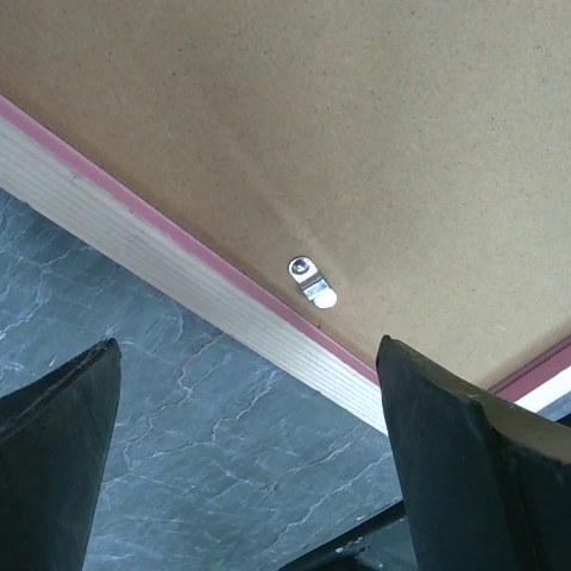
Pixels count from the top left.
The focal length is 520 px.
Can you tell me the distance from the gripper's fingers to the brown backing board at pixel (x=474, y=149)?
0.086 m

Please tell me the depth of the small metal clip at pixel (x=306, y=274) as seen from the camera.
0.167 m

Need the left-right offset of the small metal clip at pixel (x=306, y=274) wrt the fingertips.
Right: 0.018 m

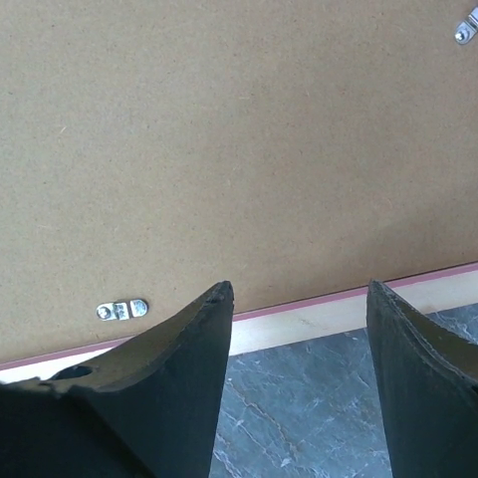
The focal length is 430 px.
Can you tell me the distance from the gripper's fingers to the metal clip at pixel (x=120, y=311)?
0.093 m

